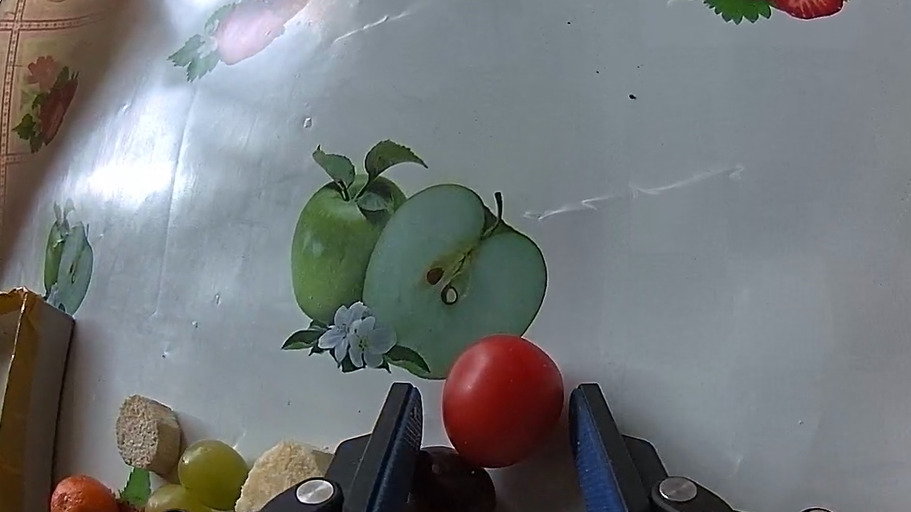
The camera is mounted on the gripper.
Prompt: Is the tomato more than 75 millimetres in width? Yes or no?
Response: no

Prompt: closer to camera: the table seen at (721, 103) or the tomato?
Response: the tomato

